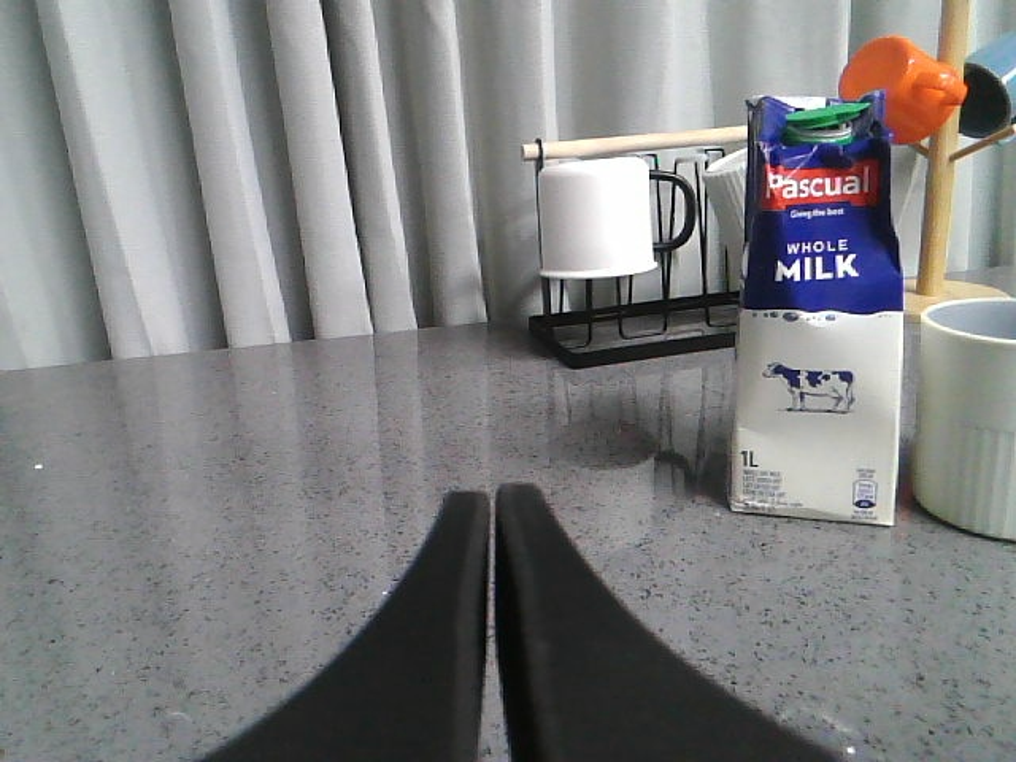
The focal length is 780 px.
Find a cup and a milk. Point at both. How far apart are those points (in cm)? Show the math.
Cup: at (969, 418), depth ~ 35.6 cm
Milk: at (818, 318), depth ~ 35.6 cm
Offset across the image ~ 8.2 cm
Depth offset = 35.6 - 35.6 = 0.0 cm
Total distance = sqrt(offset across the image**2 + depth offset**2) = sqrt(8.2**2 + 0.0**2) = 8.2 cm
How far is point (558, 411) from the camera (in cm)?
55.0
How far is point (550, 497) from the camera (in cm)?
42.7
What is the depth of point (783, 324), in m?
0.361
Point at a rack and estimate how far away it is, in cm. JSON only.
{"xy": [637, 327], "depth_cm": 71.0}
